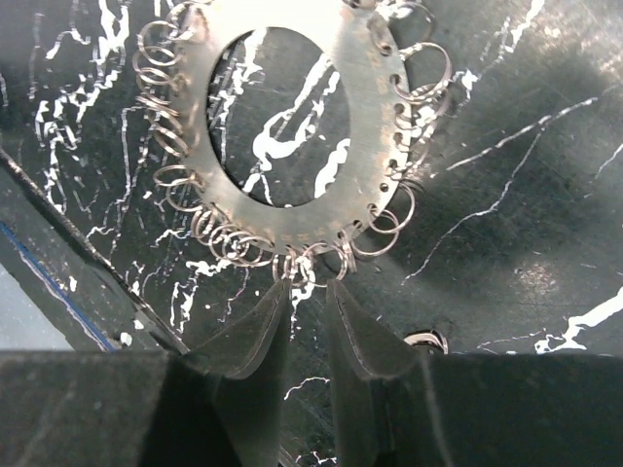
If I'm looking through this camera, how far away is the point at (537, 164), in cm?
14.3 cm
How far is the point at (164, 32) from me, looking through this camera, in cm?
20.6 cm
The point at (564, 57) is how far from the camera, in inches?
5.1 in
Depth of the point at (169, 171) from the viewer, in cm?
24.0 cm
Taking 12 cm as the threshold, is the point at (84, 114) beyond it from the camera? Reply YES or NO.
YES
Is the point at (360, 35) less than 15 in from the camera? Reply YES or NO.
YES
